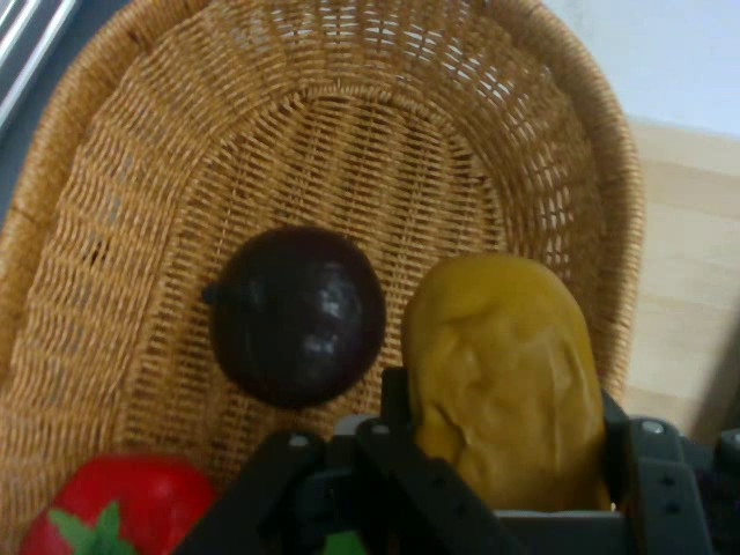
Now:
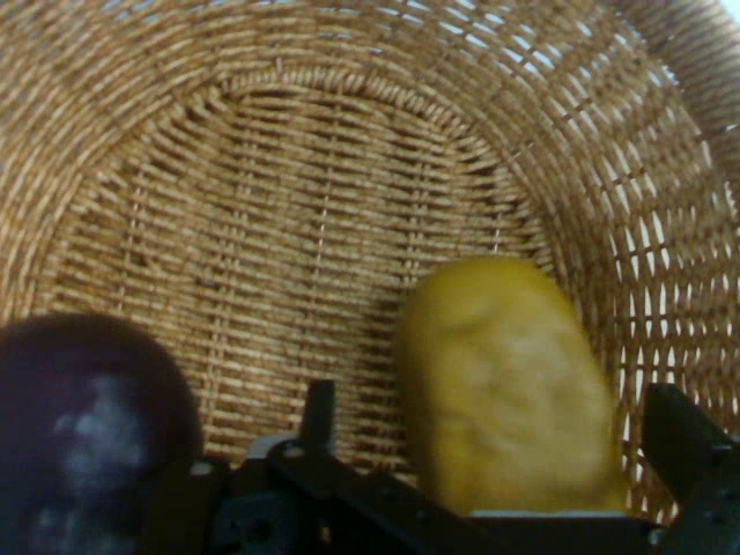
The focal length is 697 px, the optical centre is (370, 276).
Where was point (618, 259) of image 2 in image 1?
[543, 217]
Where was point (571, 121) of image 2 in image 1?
[520, 128]
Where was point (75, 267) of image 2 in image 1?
[201, 196]
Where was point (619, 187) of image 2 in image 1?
[546, 171]
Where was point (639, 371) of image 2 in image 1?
hidden
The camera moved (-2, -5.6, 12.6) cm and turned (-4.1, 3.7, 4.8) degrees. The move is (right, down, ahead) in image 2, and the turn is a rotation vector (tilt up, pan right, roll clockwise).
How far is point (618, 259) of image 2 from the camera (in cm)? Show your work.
In image 1: (543, 217)
Lens distortion: small
Corrected for the turn = (543, 217) rotated by (4.1, -3.7, -4.8) degrees = (490, 155)
Shift in x = 490 − 618 = -128 px
Pixels from centre = 490 − 370 = 120 px
Depth = (focal length × move right − pixels from centre × move ahead) ÷ shift = (697 × (-2) − 120 × 12.6) ÷ (-128) = (-1394 − 1512) ÷ (-128) = -2906 ÷ (-128) = 22.7 cm
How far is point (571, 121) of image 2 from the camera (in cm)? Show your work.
In image 1: (520, 128)
Lens distortion: small
Corrected for the turn = (520, 128) rotated by (4.1, -3.7, -4.8) degrees = (461, 67)
Shift in x = 461 − 571 = -110 px
Pixels from centre = 461 − 370 = 91 px
Depth = (focal length × move right − pixels from centre × move ahead) ÷ shift = (697 × (-2) − 91 × 12.6) ÷ (-110) = (-1394 − 1146.6) ÷ (-110) = -2540.6 ÷ (-110) = 23.1 cm
